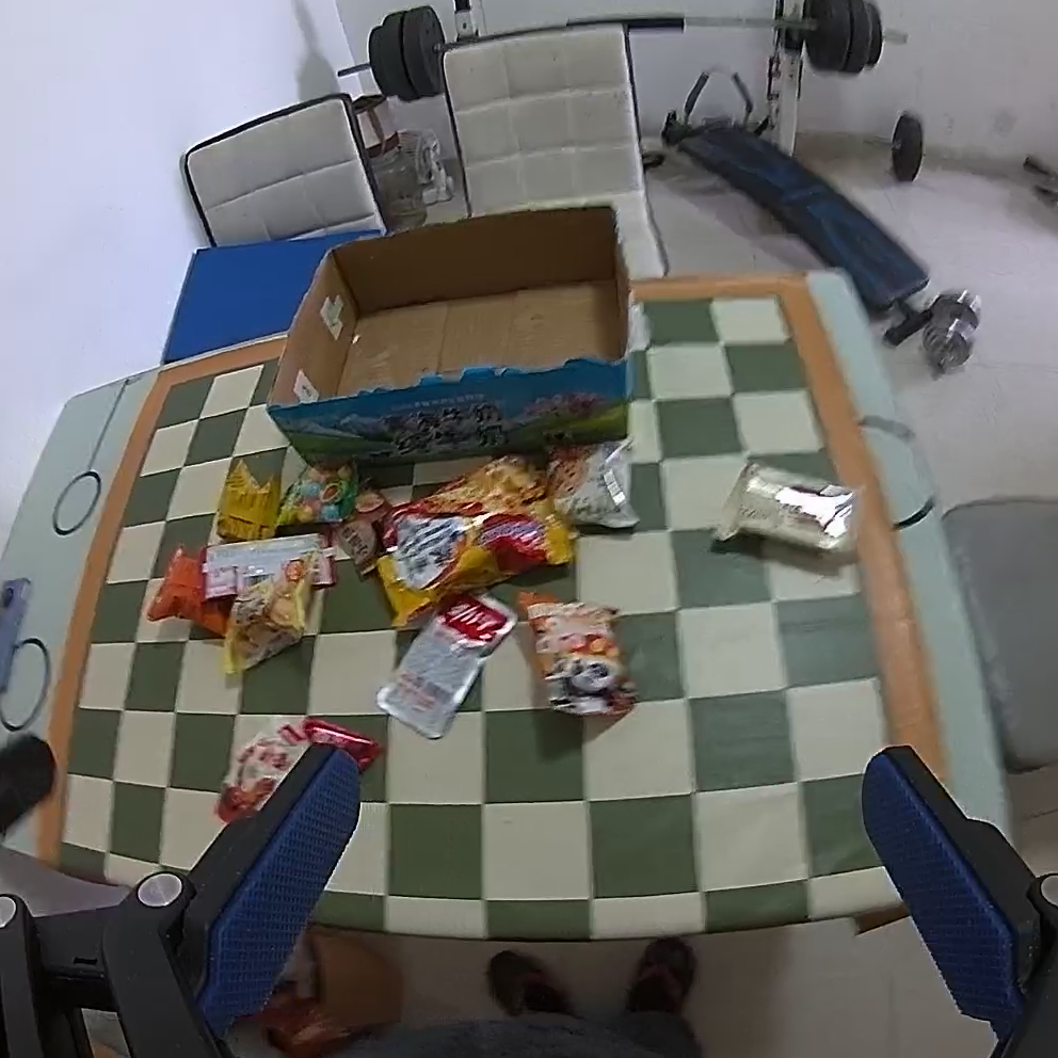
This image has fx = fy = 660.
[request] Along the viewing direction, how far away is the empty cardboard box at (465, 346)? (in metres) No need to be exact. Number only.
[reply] 0.68
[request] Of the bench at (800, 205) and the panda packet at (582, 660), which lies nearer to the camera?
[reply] panda packet
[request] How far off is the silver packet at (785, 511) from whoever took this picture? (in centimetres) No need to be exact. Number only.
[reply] 57
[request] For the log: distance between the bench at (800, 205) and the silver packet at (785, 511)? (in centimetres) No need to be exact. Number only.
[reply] 151
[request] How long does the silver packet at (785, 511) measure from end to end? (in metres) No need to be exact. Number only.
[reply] 0.12
